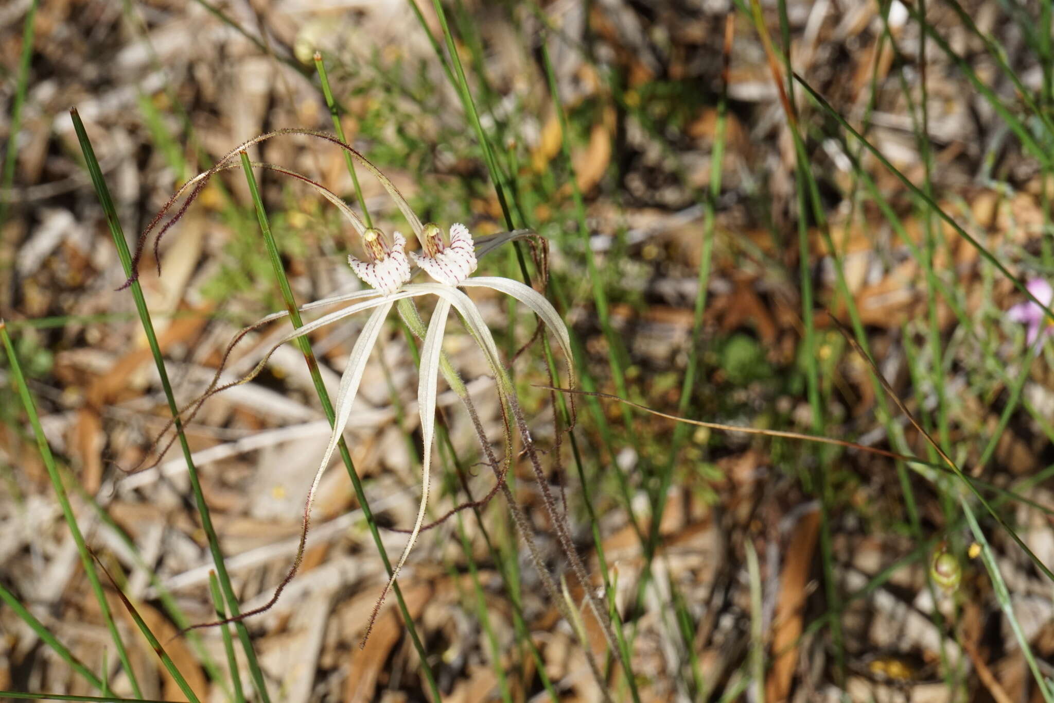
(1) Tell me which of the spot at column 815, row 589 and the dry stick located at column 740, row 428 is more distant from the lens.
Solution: the spot at column 815, row 589
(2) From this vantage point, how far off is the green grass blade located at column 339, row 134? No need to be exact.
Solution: 337 millimeters
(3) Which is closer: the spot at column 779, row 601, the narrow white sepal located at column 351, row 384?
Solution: the narrow white sepal located at column 351, row 384
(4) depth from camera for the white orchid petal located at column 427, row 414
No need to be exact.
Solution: 301 millimeters
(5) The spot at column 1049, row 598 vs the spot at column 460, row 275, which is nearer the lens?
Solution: the spot at column 460, row 275
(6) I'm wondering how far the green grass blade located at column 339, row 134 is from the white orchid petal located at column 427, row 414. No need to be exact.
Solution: 85 millimeters
